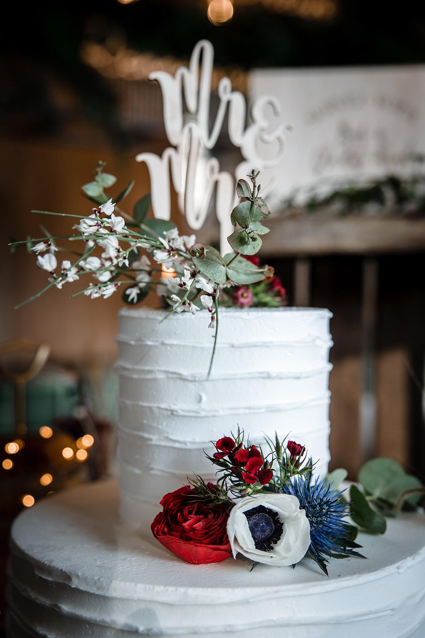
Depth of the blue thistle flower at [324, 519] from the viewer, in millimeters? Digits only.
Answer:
626
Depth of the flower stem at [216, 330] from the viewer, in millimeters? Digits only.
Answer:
630
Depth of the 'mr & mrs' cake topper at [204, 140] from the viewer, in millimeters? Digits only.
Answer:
777
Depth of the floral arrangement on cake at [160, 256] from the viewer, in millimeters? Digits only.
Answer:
641
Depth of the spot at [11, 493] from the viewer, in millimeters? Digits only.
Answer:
1025
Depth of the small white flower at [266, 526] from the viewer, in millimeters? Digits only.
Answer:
605
